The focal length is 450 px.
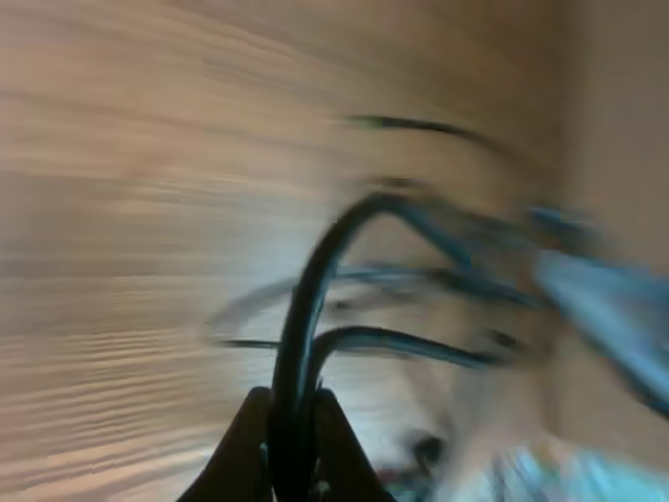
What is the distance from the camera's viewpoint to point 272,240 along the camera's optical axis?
44.5 centimetres

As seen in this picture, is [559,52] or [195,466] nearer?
[195,466]

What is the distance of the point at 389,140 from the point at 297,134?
0.13 m

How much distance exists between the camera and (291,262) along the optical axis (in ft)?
1.51

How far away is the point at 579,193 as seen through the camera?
824mm

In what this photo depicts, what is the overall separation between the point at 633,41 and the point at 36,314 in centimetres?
97.1

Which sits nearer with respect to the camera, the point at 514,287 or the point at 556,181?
the point at 514,287

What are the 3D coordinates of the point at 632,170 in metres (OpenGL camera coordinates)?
(0.513, 0.139, -0.827)

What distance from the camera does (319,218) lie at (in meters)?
0.48

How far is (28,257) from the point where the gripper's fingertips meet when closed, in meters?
0.31

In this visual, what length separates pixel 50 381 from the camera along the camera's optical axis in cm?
33.0

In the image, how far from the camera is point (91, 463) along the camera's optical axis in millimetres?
351

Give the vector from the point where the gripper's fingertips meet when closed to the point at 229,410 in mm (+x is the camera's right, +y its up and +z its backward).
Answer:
(-92, -120, -332)

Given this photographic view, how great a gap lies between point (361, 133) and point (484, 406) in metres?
0.42

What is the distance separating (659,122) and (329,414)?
93.6cm

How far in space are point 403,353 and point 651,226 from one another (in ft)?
1.78

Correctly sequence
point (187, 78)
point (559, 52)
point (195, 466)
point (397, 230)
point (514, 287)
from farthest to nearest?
point (559, 52) > point (514, 287) > point (397, 230) > point (195, 466) > point (187, 78)

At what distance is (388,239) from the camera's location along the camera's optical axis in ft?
1.67

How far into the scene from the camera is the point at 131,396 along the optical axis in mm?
369

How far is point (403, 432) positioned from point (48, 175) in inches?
18.45

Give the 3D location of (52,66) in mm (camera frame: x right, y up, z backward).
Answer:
(-210, 138, -317)

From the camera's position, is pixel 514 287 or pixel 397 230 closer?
pixel 397 230

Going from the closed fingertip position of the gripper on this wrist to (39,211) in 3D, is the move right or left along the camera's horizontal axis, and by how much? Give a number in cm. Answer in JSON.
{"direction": "left", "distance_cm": 21.1}

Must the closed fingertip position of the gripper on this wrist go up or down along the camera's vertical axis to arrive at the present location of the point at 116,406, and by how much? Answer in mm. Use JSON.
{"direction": "down", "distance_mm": 96}

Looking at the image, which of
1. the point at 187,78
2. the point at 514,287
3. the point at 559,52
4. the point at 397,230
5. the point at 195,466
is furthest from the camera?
the point at 559,52

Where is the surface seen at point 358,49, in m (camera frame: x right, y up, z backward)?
(0.026, 0.221, -0.499)

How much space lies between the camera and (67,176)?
0.33 metres
